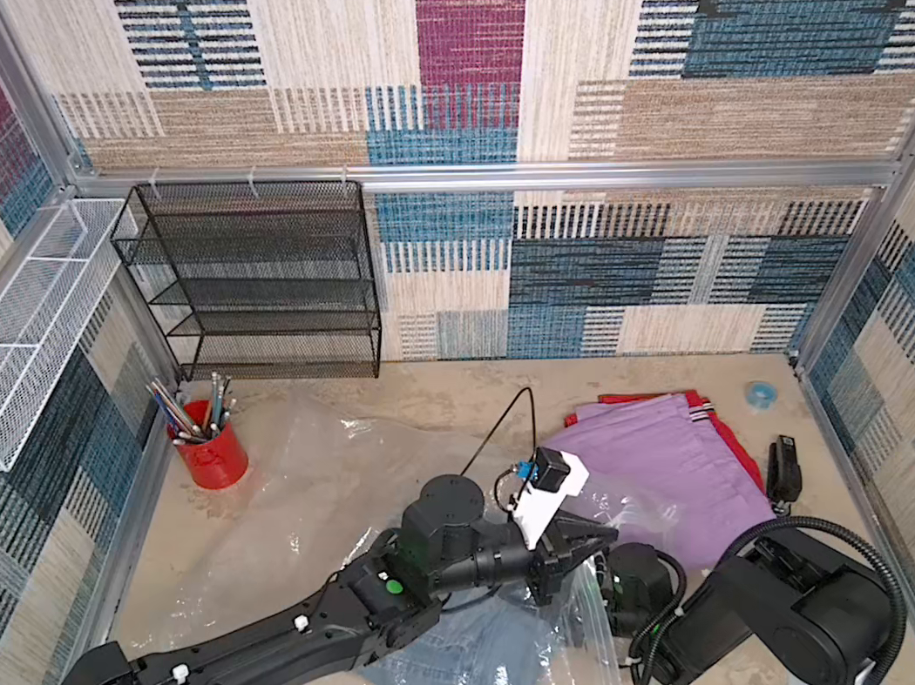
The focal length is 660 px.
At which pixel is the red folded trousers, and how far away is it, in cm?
(696, 403), 110.0 cm
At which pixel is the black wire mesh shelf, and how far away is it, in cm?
(254, 278), 111.8 cm
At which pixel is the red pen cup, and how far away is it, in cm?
(215, 460), 101.5 cm
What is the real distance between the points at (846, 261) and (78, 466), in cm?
124.2
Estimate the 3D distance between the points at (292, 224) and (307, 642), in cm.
73.8
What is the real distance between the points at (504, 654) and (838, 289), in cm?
82.6
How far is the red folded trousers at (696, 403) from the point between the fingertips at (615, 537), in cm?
50.5
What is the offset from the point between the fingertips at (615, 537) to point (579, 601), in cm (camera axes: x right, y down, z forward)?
-3.3, 7.0, 1.9
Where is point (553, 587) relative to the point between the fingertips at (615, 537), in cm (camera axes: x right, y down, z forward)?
-7.1, 3.8, -5.6
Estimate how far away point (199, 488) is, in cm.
106.6
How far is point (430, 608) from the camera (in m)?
0.584
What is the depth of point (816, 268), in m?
1.119
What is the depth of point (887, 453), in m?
1.043
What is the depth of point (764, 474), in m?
1.069
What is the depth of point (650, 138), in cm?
93.9
